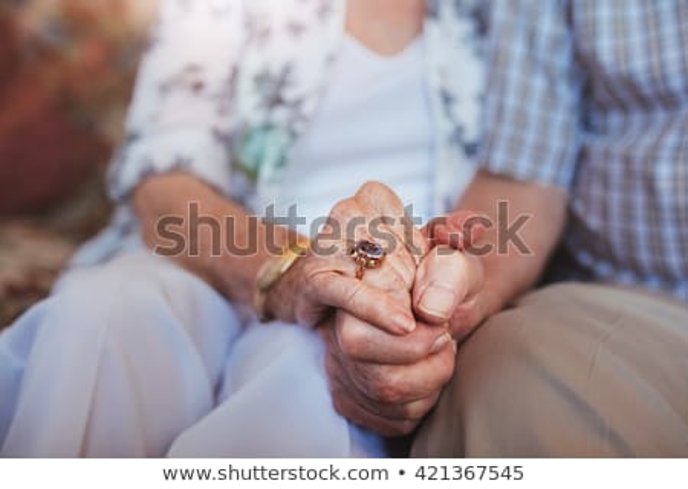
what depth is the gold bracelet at roughly 34.3 in
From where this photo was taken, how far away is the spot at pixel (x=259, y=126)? roughly 35.2 in
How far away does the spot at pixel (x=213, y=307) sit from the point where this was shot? roughly 35.6 in
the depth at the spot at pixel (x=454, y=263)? roughly 32.7 in
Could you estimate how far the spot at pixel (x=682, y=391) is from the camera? roughly 31.6 in
